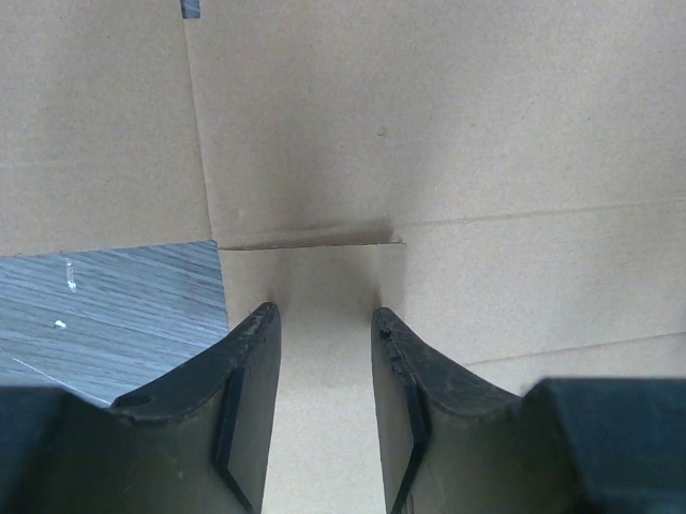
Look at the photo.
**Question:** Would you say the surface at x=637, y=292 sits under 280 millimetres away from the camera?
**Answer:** yep

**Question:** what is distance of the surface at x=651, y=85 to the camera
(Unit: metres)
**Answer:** 0.149 metres

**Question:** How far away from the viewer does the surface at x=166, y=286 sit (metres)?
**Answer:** 0.143 metres

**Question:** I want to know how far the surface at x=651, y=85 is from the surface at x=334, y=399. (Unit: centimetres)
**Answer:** 15.4 centimetres

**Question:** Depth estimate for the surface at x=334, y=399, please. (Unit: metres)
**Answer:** 0.182 metres

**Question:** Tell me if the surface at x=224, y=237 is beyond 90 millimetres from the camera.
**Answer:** yep

